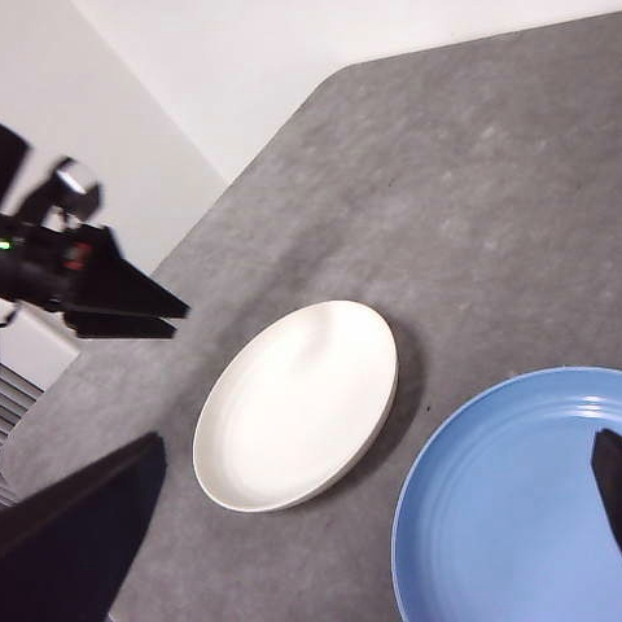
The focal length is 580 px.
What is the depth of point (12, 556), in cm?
7.9
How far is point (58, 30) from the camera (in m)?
1.212
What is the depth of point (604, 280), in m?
0.430
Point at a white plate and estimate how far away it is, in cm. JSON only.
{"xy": [297, 407], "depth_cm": 49.8}
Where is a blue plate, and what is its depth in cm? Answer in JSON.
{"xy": [502, 537], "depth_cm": 34.3}
